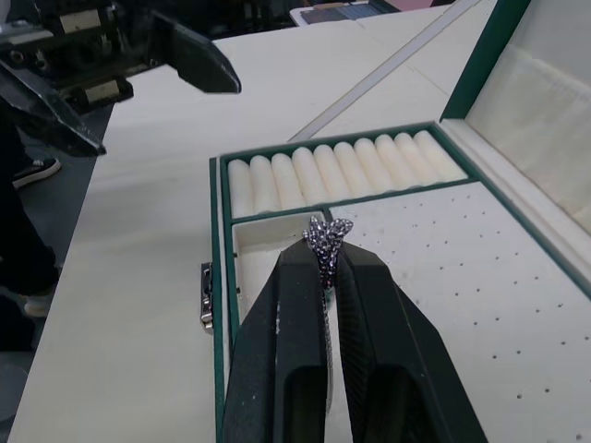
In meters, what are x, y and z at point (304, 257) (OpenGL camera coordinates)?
(0.002, -0.009, -0.084)

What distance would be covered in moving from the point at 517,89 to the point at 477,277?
0.443 feet

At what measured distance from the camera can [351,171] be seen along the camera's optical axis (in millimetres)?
224

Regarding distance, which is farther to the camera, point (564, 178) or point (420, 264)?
point (564, 178)

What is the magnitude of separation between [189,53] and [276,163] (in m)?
0.083

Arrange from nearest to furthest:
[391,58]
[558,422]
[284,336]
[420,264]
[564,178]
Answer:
[284,336] < [558,422] < [420,264] < [564,178] < [391,58]

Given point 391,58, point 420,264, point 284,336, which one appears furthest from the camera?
point 391,58

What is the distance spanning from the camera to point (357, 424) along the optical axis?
6.6 centimetres

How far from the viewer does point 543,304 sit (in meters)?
0.147

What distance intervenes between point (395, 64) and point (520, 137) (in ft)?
0.289

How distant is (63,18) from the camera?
0.559 ft

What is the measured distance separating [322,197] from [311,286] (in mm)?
140

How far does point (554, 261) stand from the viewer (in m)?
0.165

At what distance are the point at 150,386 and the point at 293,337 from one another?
17.0cm

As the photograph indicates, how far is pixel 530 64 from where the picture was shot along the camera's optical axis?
0.211 m

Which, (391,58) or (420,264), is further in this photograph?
(391,58)

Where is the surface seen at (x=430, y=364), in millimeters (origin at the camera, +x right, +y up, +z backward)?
(23, -24, -61)

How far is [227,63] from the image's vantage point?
0.184 meters

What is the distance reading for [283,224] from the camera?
7.94 inches

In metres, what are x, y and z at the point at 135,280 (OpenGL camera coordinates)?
(-0.111, -0.041, -0.250)

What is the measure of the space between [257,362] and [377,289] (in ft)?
0.089

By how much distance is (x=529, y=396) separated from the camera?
0.123 m

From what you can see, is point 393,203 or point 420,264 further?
point 393,203
